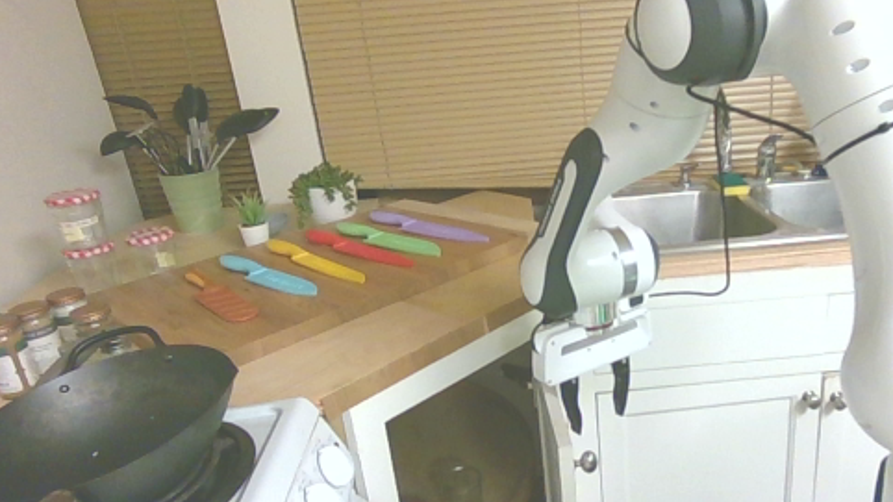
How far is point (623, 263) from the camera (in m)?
0.91
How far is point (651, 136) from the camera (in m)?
0.75
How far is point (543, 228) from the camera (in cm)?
86.3
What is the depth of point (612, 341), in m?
1.07
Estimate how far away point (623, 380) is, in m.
1.11
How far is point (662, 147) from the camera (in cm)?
75.9
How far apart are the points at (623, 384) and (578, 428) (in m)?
0.10
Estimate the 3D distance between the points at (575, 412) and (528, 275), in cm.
27.1
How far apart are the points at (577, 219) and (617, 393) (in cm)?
39.5
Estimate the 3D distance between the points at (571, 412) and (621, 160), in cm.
43.6
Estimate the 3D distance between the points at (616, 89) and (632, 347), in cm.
45.1
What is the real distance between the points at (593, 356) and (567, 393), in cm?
6.5
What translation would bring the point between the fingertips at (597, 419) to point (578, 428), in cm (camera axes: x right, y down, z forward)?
-2.9, 0.8, -3.3
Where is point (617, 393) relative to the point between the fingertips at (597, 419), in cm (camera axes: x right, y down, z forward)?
3.2, -3.8, 0.8
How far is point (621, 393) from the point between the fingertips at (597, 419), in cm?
5.4
